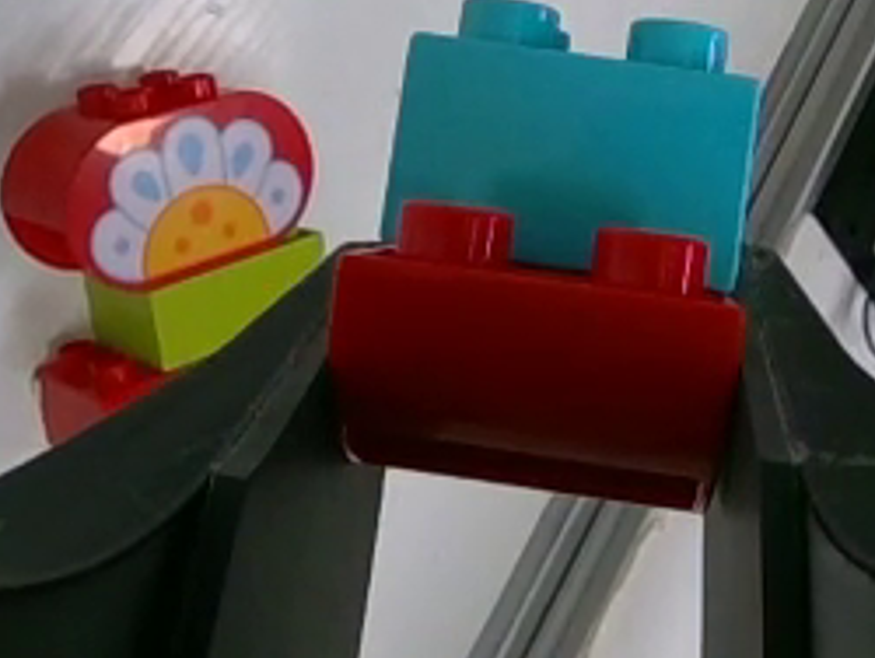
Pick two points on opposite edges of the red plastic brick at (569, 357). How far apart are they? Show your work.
True span ~ 3.2 cm
Edge pixels: (329, 325), (735, 379)
Span in the image = sqrt((735 - 329)**2 + (379 - 325)**2) = 410 px
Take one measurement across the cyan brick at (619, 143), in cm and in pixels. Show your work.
True span ~ 3.1 cm
Edge pixels: (399, 114), (753, 161)
Span in the image = sqrt((753 - 399)**2 + (161 - 114)**2) = 357 px
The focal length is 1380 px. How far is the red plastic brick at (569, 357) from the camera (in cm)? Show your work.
Distance = focal length * true span / span in the image = 1380 * 3.2 / 410 = 10.8 cm
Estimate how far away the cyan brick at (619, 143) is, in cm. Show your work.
Distance = focal length * true span / span in the image = 1380 * 3.1 / 357 = 12.0 cm
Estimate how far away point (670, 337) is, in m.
0.107
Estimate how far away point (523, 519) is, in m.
0.438
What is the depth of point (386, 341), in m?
0.109
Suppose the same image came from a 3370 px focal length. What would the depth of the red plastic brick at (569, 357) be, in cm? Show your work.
Distance = focal length * true span / span in the image = 3370 * 3.2 / 410 = 26.3 cm
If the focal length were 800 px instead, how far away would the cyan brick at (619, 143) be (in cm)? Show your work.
Distance = focal length * true span / span in the image = 800 * 3.1 / 357 = 6.9 cm
